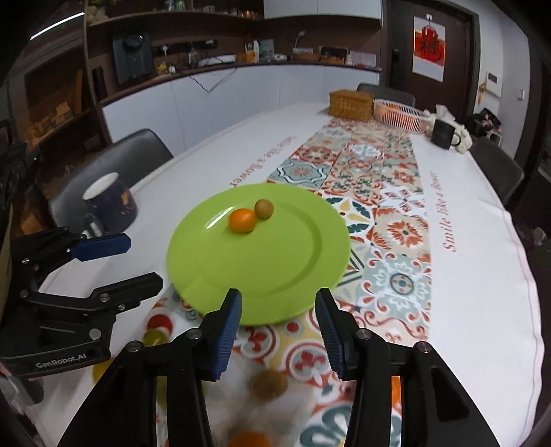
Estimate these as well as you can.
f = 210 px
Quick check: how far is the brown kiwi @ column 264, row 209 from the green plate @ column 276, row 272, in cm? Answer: 8.9
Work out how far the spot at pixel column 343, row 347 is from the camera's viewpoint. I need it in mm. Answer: 74
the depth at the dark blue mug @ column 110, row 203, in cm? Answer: 25.7
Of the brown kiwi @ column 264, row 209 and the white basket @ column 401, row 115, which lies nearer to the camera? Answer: brown kiwi
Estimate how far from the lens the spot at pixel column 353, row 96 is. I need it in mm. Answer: 642
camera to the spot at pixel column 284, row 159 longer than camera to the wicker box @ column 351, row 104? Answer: No.
